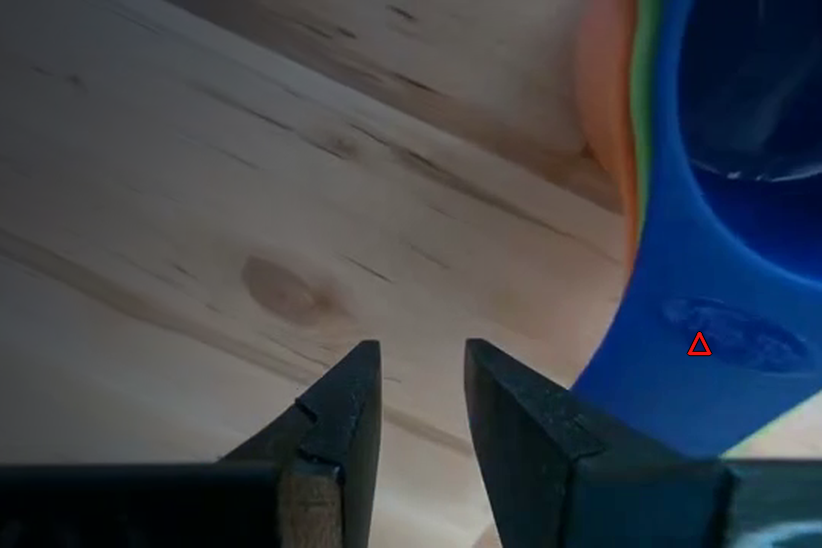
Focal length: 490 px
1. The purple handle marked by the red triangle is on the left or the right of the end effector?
right
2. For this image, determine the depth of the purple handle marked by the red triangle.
78 millimeters
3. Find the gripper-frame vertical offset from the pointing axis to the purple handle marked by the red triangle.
up 18 millimeters
